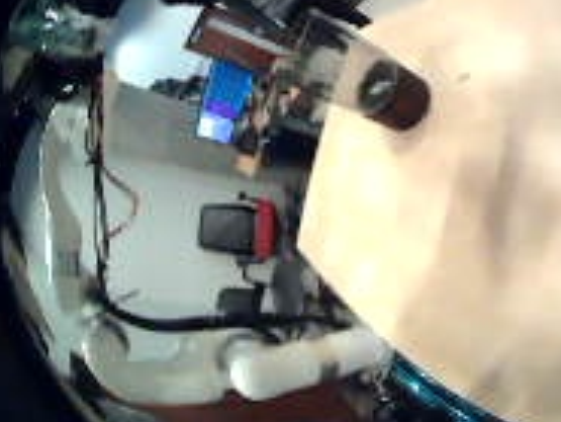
| closer to camera (the point at [529, 214] vs the point at [213, 101]) | point at [529, 214] |
| the point at [286, 232] distance to camera (centimeters) | 254.9 |
| d(the point at [286, 232], the point at [535, 159]) (centimeters) | 243.1 |
| the point at [407, 44] depth value (centimeters) | 35.6 |
| farther from camera (the point at [535, 159] vs the point at [501, 68]) | point at [501, 68] |
| the point at [432, 50] to the point at [529, 214] dist (centimeters) | 35.7 |
